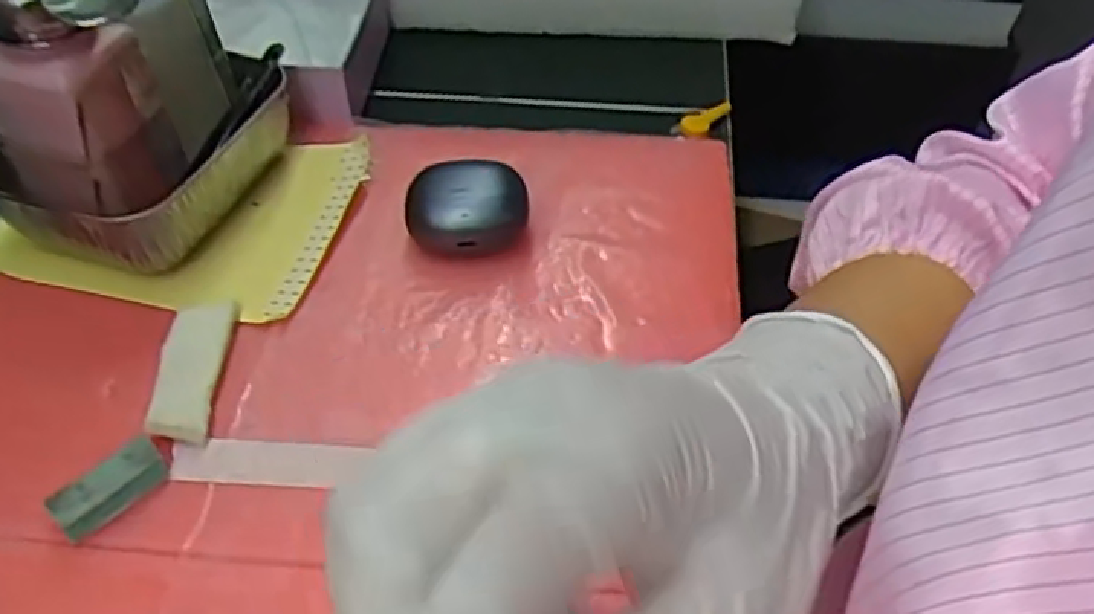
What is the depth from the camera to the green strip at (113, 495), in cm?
34.0
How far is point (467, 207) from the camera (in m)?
0.42
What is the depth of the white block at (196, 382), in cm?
37.8
